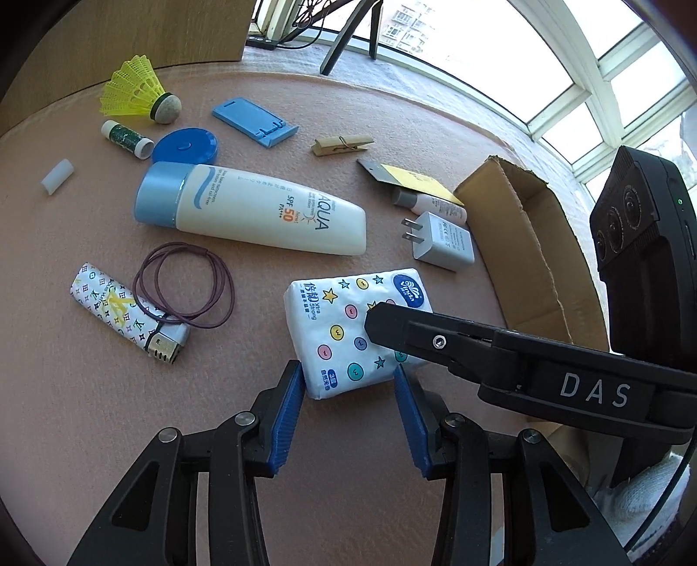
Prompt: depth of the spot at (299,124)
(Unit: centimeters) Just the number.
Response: 20.5

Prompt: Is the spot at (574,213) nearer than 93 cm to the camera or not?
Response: yes

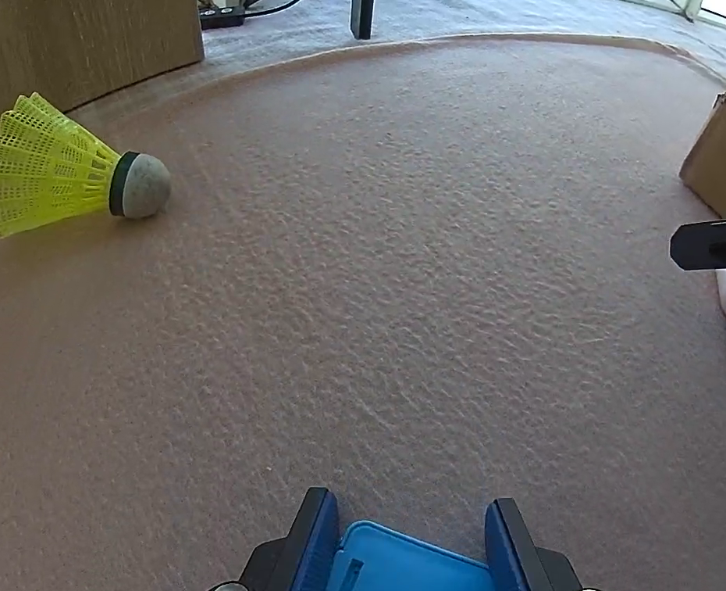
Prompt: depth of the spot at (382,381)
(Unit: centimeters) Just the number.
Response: 14.5

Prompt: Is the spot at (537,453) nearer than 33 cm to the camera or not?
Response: yes

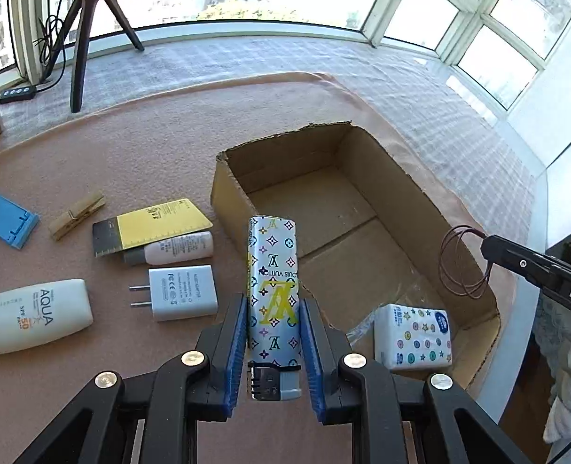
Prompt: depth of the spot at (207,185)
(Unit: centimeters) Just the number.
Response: 26.8

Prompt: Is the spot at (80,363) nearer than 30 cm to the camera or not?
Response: yes

